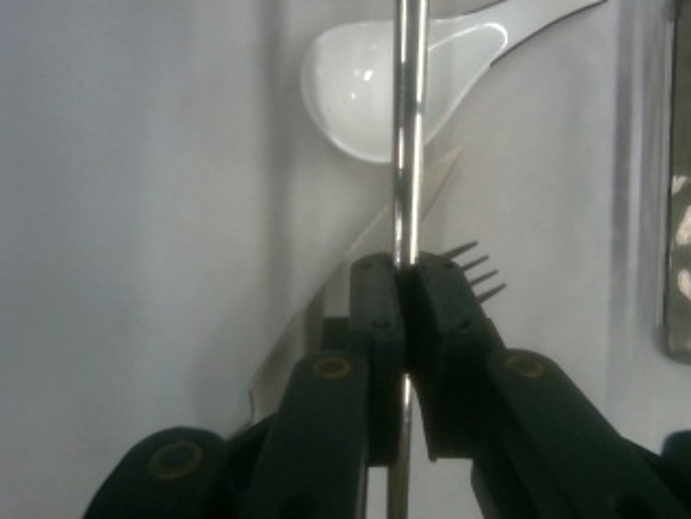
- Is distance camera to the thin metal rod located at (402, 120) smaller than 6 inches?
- yes
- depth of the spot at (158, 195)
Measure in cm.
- about 13.8 centimetres
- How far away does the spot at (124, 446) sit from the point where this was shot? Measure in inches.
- about 5.4 inches
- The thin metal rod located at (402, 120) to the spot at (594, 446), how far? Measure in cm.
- about 7.0 centimetres
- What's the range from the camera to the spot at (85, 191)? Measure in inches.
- about 5.2 inches
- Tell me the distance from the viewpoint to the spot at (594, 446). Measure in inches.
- about 2.0 inches
